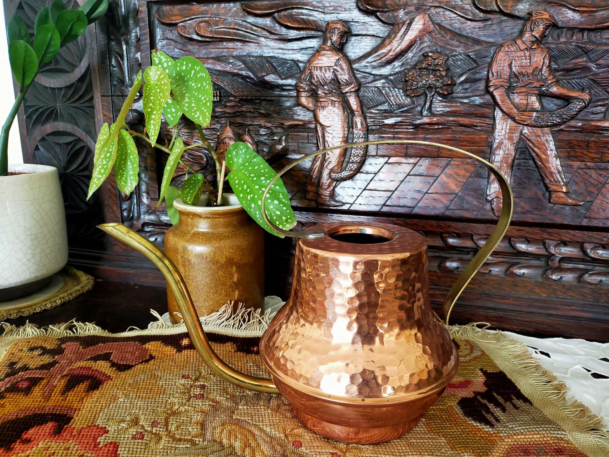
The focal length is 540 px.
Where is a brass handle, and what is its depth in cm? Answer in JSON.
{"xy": [477, 256], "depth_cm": 39.4}
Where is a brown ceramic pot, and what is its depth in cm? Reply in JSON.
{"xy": [216, 256], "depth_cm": 51.3}
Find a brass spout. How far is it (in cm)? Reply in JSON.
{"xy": [187, 309], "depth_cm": 39.6}
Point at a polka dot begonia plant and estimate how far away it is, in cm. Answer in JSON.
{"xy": [194, 106], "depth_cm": 49.4}
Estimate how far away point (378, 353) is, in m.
0.350
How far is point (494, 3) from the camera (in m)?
0.503
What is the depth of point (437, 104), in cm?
53.5
